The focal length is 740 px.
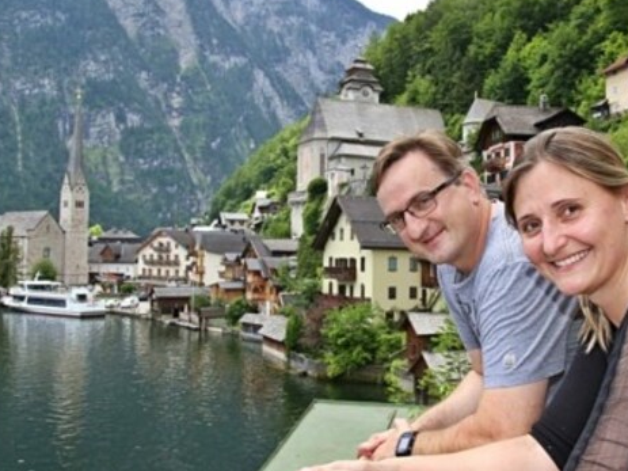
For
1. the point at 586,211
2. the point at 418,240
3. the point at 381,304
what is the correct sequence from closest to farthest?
the point at 586,211 < the point at 418,240 < the point at 381,304

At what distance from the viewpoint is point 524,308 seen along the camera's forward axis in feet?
6.51

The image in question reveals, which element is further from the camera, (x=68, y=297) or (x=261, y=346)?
(x=68, y=297)

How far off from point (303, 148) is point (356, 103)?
586 centimetres

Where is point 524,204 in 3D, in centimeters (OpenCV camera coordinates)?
(47, -7, 163)

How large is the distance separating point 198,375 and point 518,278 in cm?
3093

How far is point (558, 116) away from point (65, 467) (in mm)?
26882

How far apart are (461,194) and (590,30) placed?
50997 mm

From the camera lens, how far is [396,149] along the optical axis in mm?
2282

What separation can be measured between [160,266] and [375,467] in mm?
70656

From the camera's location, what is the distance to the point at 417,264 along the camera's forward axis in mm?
32890

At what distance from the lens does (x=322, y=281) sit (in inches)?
1429

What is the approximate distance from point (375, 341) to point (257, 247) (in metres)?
22.6

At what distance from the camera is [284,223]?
2496 inches

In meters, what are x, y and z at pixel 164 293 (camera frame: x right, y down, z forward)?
(-10.78, 4.23, 55.17)

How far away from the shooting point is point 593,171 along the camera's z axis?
5.07 ft

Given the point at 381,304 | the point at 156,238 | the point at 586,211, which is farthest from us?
the point at 156,238

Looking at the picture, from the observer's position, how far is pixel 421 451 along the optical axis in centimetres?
234

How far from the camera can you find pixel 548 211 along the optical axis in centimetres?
159

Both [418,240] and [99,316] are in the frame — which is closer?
[418,240]

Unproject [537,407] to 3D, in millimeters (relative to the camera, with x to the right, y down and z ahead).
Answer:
(607, 467, 1984)

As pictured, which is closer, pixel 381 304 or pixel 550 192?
pixel 550 192

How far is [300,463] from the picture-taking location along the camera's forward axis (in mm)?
3842
